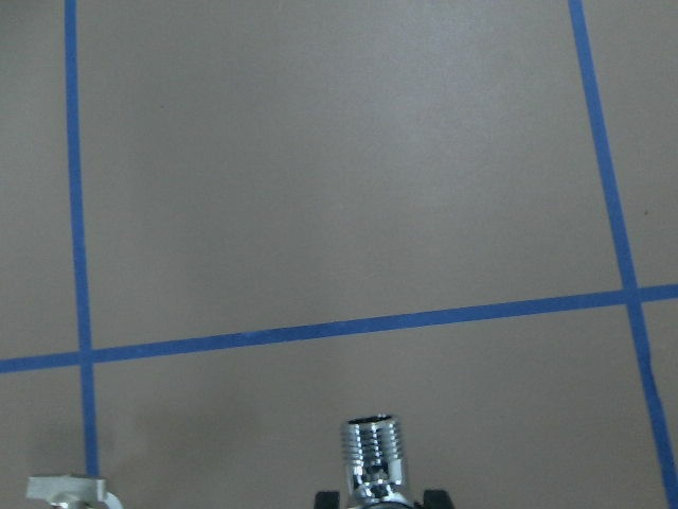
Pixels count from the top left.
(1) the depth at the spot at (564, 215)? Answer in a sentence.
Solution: That's 348 mm.
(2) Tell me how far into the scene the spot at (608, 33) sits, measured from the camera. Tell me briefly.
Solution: 363 mm, roughly.
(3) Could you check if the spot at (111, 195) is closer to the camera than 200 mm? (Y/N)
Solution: N.
